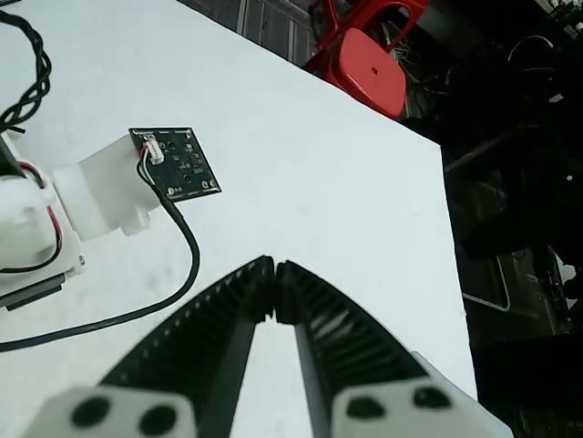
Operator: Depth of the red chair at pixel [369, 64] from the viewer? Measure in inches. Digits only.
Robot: 52.0
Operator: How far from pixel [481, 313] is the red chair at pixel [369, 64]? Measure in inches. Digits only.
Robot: 41.0
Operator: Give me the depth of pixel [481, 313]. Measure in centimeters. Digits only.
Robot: 162.3
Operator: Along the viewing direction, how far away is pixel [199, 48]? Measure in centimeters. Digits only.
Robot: 45.8
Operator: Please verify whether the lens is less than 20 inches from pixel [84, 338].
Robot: yes
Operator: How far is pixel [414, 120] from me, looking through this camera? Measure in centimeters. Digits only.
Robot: 215.5
